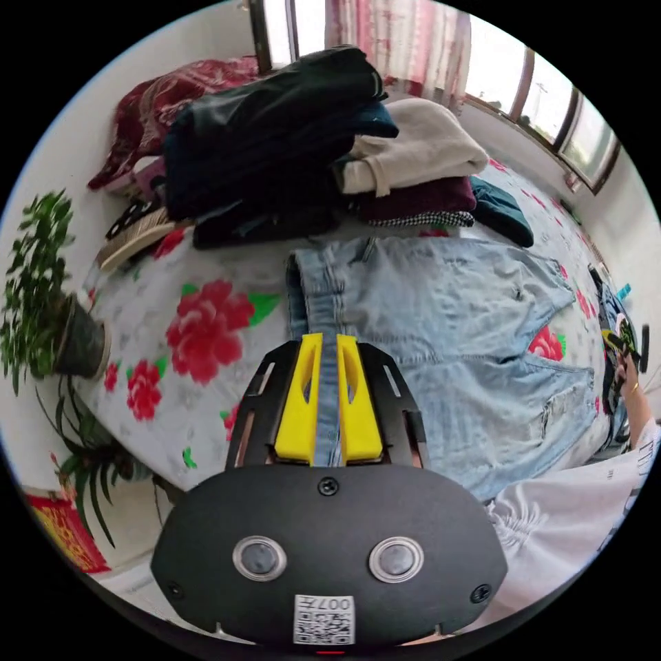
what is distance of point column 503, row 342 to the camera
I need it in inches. Roughly 9.8 in.
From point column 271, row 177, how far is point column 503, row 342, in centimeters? Around 43.1 cm.
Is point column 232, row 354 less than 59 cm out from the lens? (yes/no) yes
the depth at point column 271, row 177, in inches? The camera is 7.7 in from point column 271, row 177.
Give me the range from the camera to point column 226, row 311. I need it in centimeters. Close to 28.1 cm.
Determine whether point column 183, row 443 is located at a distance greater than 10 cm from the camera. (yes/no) yes
